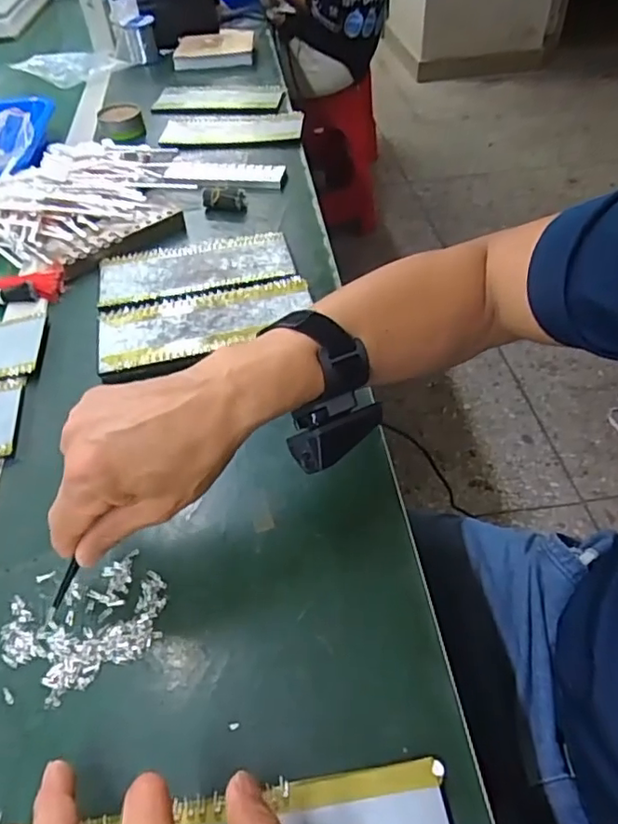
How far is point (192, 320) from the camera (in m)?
0.541
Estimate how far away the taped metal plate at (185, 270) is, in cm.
61.3
